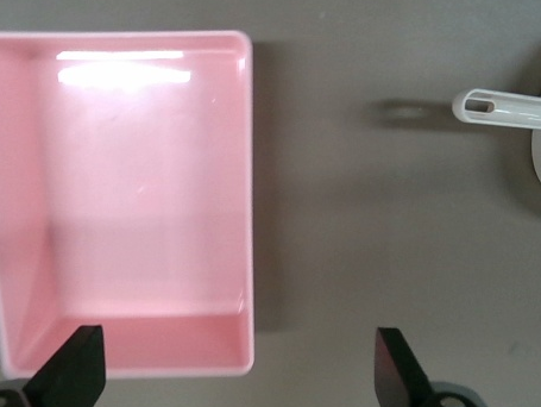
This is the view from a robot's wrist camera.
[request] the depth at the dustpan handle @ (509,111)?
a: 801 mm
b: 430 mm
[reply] b
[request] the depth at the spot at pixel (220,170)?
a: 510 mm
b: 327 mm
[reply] a
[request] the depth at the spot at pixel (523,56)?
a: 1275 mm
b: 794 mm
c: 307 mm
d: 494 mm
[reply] d
